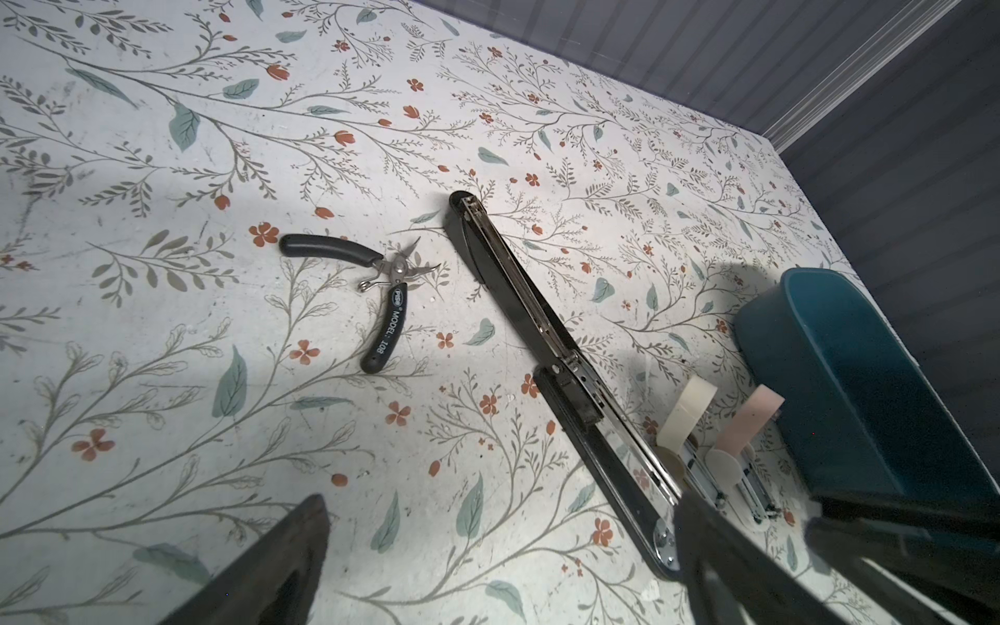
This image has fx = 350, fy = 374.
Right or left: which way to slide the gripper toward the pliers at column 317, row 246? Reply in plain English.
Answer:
For alignment with the pliers at column 317, row 246, the direction of travel is left.
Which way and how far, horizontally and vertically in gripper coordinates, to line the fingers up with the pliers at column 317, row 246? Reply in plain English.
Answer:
Aligning the claw with the pliers at column 317, row 246 in the gripper's frame takes 4.4 inches to the left and 0.9 inches up.
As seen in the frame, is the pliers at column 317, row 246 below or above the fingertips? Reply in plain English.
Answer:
The pliers at column 317, row 246 appears above the fingertips in the frame.
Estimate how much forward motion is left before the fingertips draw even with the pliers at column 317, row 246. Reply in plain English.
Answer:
In the pointing direction, the distance still to close between the jaws and the pliers at column 317, row 246 is 6.1 inches.
